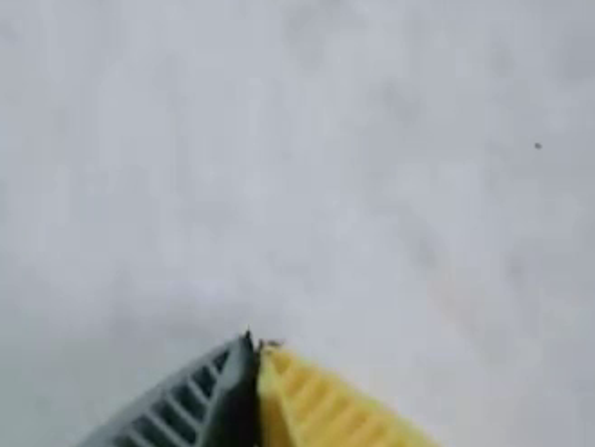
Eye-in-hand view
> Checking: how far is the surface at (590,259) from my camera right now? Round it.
~0.13 m
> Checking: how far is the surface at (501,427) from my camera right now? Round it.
~0.13 m
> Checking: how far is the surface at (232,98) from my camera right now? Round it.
~0.14 m
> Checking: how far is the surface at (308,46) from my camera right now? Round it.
~0.14 m
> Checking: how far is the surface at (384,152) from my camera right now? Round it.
~0.14 m
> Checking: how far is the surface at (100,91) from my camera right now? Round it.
~0.14 m
